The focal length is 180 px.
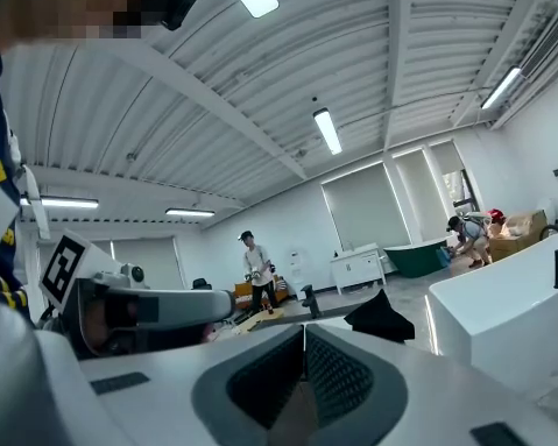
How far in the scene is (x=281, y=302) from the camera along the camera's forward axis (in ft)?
13.621

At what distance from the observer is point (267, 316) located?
6.986 feet

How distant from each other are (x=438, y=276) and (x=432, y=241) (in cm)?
82.7

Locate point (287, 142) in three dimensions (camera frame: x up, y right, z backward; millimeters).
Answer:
(1392, 116, -2914)

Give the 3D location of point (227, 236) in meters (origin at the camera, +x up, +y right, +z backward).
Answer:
(-0.408, -1.553, -5.254)

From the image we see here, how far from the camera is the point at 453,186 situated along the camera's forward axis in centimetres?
295.1

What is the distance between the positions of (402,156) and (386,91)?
6.644ft

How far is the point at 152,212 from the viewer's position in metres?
3.803

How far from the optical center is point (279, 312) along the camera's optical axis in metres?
2.176

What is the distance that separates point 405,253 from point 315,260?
2085 millimetres

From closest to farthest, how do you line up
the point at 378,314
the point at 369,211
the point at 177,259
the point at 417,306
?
the point at 378,314 → the point at 417,306 → the point at 369,211 → the point at 177,259

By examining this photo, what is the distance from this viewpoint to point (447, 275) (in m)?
2.067

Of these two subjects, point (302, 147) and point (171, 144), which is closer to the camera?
point (171, 144)

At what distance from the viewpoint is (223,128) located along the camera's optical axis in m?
2.209

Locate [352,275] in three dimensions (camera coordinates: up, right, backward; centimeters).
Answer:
(-106.8, 148.6, -325.0)

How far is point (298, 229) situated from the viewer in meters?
4.366

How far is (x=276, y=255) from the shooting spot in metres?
4.541

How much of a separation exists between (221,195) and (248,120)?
234.4 cm

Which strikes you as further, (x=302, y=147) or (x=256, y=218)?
(x=256, y=218)

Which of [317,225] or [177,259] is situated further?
[177,259]

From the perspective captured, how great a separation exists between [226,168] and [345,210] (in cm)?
274.0

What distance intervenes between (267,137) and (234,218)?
3080 mm

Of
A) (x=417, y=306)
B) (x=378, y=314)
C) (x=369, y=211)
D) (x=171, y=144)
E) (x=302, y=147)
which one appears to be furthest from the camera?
(x=369, y=211)
